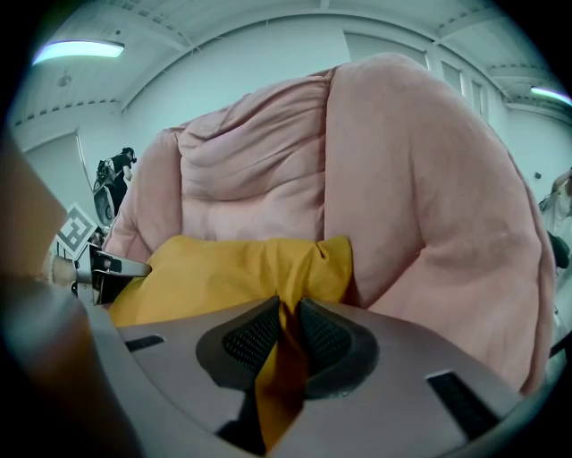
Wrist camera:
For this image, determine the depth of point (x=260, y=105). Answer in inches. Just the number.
7.0
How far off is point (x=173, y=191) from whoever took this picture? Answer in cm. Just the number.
27.7
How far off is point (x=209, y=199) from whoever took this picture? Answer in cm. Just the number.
25.4
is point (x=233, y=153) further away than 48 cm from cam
Nope.
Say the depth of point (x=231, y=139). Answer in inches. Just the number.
7.7
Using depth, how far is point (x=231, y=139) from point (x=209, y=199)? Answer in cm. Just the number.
12.6
